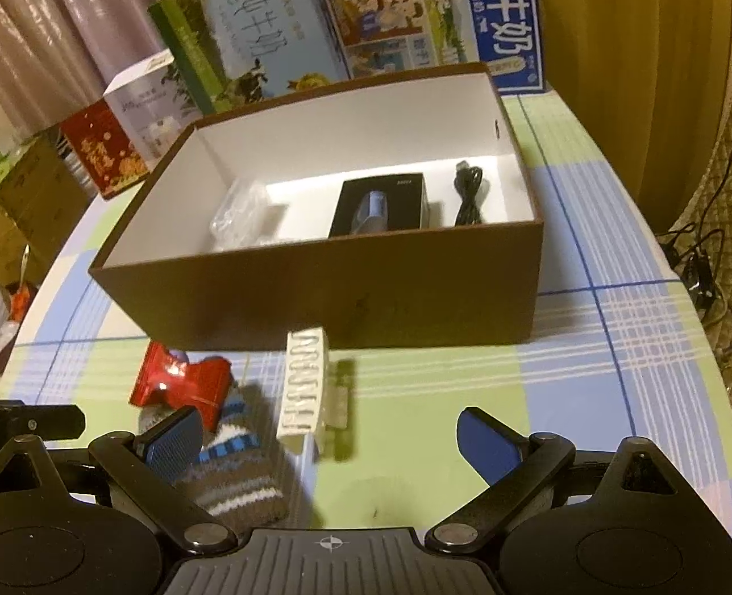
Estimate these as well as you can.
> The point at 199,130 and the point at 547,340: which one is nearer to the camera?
the point at 547,340
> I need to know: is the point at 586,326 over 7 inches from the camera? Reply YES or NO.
YES
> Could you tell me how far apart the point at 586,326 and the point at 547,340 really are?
approximately 1.4 inches
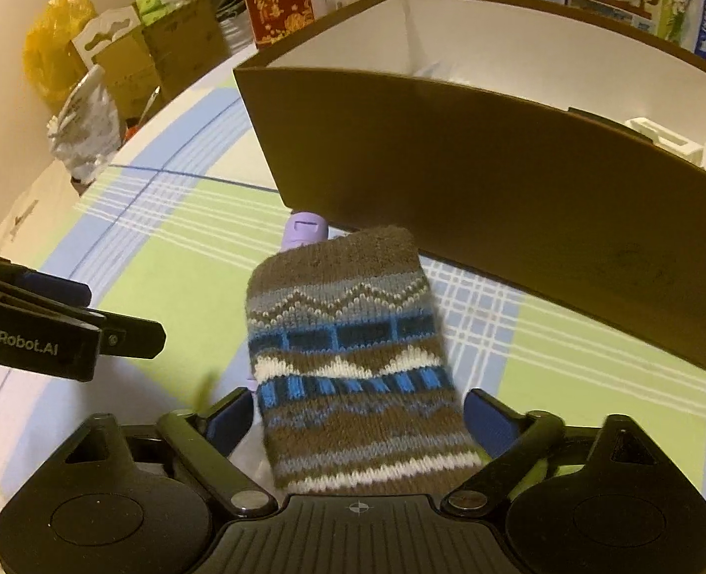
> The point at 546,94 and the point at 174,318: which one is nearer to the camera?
the point at 174,318
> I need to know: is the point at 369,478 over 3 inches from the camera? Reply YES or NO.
YES
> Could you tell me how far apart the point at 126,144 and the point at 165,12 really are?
approximately 39.1 inches
